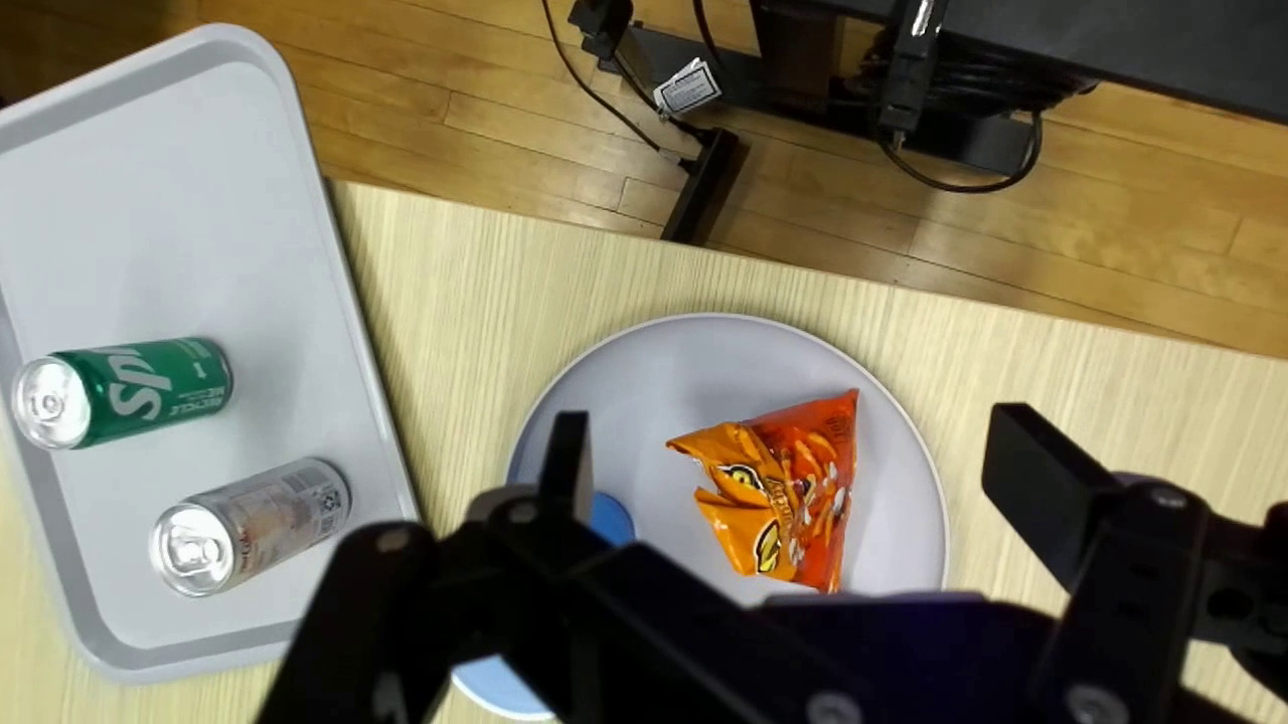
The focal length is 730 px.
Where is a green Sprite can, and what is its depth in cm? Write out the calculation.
Position in the image: (96, 395)
Edges: (116, 347), (126, 436)
Span in pixels = √((126 - 116)² + (436 - 347)²) = 90 px
True span ≈ 5.3 cm
Distance = focal length · true span / span in pixels = 730 · 5.3 / 90 = 43.0 cm
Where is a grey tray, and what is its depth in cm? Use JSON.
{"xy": [172, 239], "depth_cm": 50.5}
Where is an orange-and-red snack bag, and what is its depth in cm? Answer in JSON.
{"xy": [776, 459], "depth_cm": 37.7}
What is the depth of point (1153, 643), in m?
0.076
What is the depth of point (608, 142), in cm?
118.6
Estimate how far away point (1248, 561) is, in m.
0.108
